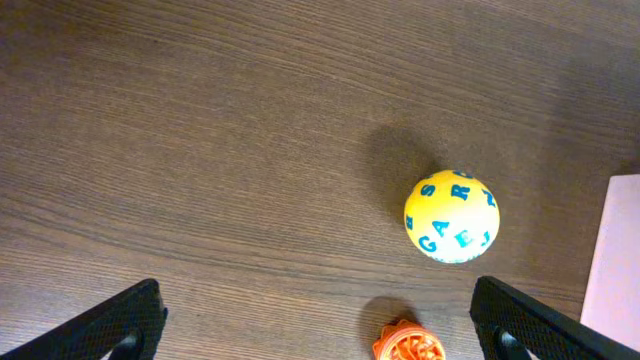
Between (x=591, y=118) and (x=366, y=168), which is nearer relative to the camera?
(x=366, y=168)

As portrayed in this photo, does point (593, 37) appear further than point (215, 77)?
Yes

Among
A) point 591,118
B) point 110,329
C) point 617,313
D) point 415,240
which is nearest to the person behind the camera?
point 110,329

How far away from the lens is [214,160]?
0.254 m

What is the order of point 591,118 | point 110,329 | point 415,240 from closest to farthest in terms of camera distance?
point 110,329, point 415,240, point 591,118

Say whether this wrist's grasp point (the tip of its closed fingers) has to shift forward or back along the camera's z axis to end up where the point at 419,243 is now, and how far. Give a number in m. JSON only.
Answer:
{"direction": "forward", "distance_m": 0.134}

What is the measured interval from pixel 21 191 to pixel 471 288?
0.359m

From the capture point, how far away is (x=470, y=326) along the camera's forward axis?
0.272 m

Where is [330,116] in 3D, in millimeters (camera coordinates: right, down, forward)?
(7, -53, 268)

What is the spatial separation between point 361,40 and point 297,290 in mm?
214

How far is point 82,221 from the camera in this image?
239 millimetres

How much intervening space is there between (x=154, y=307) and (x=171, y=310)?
177 mm

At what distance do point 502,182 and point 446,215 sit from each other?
0.109m

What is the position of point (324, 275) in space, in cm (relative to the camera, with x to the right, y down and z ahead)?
(0.2, 7.5, 25.9)

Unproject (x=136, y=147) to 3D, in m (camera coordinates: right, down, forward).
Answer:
(-0.142, -0.026, 0.247)

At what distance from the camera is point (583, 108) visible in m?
0.300

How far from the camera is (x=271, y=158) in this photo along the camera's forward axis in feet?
0.852

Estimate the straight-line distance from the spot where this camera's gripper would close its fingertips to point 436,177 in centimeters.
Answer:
16.3

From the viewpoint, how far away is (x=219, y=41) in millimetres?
260

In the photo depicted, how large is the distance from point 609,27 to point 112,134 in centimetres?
45.5

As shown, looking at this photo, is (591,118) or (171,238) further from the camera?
(591,118)

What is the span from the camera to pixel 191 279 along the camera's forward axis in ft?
0.807

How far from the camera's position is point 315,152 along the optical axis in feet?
0.868

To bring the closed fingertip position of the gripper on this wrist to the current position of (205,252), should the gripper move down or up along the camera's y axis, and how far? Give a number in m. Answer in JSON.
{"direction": "down", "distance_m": 0.021}

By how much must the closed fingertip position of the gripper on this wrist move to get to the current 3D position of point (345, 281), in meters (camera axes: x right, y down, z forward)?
(0.020, 0.047, 0.166)

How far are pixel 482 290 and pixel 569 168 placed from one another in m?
0.276

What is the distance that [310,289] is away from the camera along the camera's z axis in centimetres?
25.7
